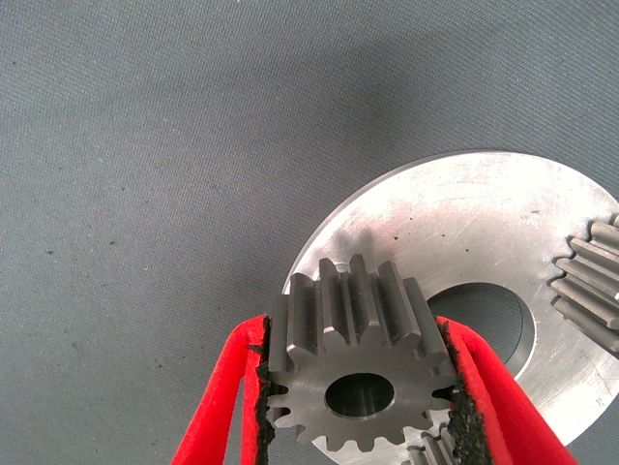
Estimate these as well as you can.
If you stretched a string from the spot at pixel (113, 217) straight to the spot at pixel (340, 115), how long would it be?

0.080 m

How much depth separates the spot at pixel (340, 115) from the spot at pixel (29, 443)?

0.027 m

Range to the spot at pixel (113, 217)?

0.121 m

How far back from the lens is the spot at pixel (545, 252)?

0.128 m

